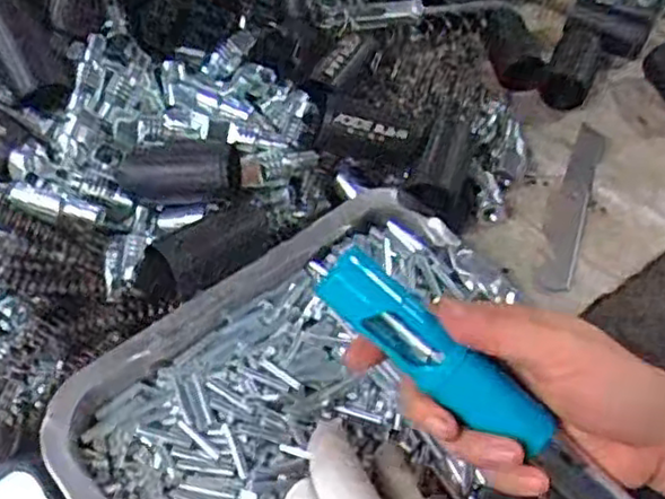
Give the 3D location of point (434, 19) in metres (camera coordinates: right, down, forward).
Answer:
(0.075, -0.170, 0.572)

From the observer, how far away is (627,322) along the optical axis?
18.61 inches

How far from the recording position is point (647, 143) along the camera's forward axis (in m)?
0.565

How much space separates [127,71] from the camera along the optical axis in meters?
0.477

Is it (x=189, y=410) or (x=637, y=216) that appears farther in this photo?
(x=637, y=216)

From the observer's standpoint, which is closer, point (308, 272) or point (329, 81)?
point (308, 272)

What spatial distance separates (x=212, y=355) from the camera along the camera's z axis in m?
0.399

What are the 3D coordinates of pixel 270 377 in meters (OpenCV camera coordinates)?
(-0.033, 0.067, 0.398)

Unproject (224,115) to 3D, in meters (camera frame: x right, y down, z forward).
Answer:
(-0.068, -0.084, 0.474)

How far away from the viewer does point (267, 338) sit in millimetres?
408

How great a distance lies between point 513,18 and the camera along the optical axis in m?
0.607

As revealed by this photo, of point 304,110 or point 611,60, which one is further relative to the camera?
point 611,60

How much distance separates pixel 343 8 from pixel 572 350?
314mm

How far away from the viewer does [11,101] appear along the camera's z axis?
0.449 metres

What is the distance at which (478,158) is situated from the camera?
0.521m

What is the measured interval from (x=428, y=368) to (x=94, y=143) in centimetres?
23.6

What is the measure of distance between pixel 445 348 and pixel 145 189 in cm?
19.6

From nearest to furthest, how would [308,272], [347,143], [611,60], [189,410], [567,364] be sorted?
[567,364] < [189,410] < [308,272] < [347,143] < [611,60]

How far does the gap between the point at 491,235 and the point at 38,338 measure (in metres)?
0.285

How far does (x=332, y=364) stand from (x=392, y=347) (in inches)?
2.64

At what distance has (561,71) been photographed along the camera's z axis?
59.6 cm

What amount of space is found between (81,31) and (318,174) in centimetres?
17.6

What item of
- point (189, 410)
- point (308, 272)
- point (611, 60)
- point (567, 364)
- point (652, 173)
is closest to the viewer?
point (567, 364)
